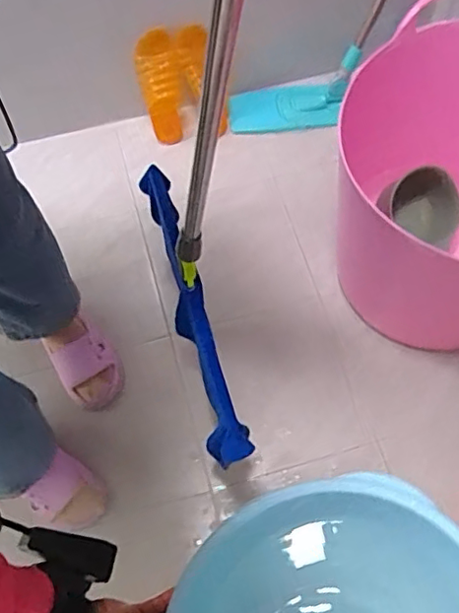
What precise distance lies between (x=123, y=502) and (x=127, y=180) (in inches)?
26.58

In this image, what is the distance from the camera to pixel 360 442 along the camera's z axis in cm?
101.2

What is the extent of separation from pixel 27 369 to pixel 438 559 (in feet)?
2.778

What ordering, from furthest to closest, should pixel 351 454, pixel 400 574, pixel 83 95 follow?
1. pixel 83 95
2. pixel 351 454
3. pixel 400 574

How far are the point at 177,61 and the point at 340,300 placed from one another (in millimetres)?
590

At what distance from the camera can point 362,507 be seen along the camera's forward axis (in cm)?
58.5

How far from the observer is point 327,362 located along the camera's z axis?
108.1 centimetres

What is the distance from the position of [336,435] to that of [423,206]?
0.454m

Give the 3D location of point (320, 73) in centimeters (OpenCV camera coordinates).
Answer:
(19.4, -49.3, 125.4)

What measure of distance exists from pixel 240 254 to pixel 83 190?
0.373 m

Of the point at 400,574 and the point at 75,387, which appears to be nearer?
the point at 400,574

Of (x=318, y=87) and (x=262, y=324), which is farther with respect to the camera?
(x=318, y=87)

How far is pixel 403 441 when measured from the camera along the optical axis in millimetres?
1008

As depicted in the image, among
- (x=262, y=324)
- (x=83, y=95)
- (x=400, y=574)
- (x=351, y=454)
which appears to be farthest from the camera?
(x=83, y=95)

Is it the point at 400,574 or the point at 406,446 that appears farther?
the point at 406,446

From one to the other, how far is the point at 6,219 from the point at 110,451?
0.456 meters

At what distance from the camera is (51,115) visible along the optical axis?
1261 mm

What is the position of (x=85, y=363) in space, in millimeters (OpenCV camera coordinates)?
(-255, 101, 1029)

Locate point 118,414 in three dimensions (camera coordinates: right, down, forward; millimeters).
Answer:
(-201, 196, 1050)

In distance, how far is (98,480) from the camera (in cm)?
96.8

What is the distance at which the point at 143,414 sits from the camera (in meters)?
1.055

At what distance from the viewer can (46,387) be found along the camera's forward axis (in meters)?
1.138

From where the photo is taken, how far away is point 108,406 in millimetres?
1054
